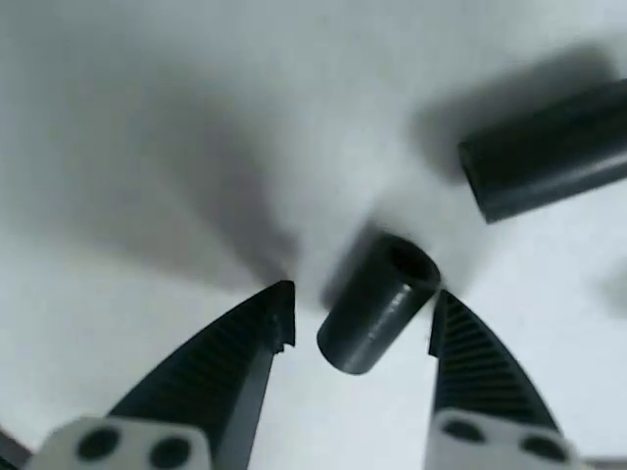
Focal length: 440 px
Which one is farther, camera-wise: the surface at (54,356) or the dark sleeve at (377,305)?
surface at (54,356)
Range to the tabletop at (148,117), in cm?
9.2
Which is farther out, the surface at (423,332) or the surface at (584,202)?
surface at (423,332)
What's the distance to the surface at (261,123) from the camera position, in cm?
9.1
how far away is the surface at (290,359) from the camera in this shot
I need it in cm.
13.2
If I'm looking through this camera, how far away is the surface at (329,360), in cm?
11.1
